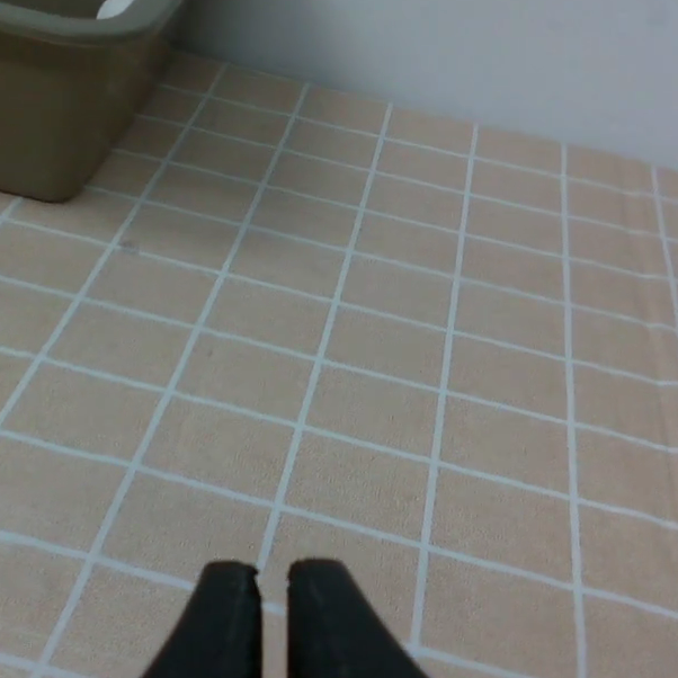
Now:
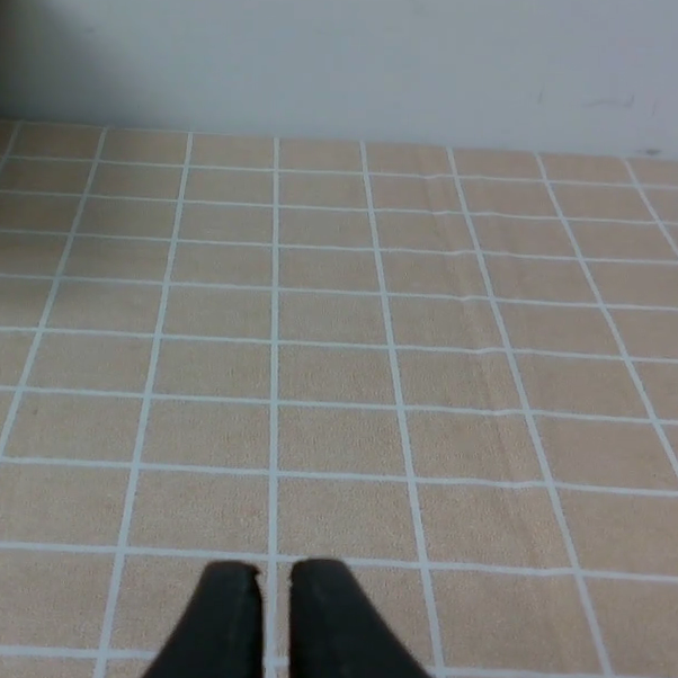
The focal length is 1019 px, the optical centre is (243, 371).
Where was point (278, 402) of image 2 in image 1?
[447, 393]
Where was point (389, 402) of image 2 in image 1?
[560, 416]
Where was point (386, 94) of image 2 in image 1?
[601, 100]
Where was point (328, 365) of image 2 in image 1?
[502, 366]
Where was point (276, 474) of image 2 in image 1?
[437, 464]
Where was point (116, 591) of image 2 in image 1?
[270, 545]
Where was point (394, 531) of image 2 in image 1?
[551, 546]
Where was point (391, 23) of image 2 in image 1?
[624, 28]
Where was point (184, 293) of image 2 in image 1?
[366, 265]
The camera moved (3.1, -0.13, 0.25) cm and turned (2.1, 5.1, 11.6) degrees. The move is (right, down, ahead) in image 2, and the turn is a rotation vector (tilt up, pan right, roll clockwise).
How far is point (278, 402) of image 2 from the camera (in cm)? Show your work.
In image 1: (447, 393)
Lens distortion: small
With the camera's turn undone = (447, 393) rotated by (-2.1, -5.1, -11.6) degrees = (359, 398)
Disparity in x = 359 - 278 = 81 px
Pixels from centre = 359 - 243 = 116 px
Depth = (focal length * move right - pixels from centre * move ahead) / disparity = (1019 * 3.1 - 116 * 0.25) / 81 = (3158.9 - 29) / 81 = 3129.9 / 81 = 38.6 cm
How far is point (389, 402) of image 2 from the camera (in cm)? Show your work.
In image 1: (560, 416)
Lens distortion: small
With the camera's turn undone = (560, 416) rotated by (-2.1, -5.1, -11.6) degrees = (470, 397)
Disparity in x = 470 - 389 = 81 px
Pixels from centre = 470 - 243 = 227 px
Depth = (focal length * move right - pixels from centre * move ahead) / disparity = (1019 * 3.1 - 227 * 0.25) / 81 = (3158.9 - 56.75) / 81 = 3102.15 / 81 = 38.3 cm
